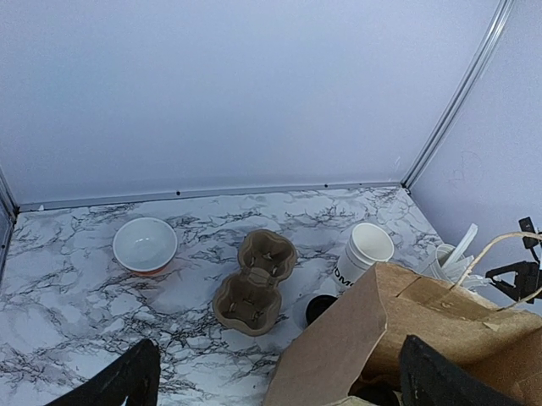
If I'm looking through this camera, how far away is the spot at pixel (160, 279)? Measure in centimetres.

Approx. 48.3 cm

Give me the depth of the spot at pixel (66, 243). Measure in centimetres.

Approx. 46.9 cm

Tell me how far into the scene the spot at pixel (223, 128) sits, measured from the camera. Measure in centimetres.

Approx. 58.4 cm

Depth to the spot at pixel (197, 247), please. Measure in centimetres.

Approx. 55.3 cm

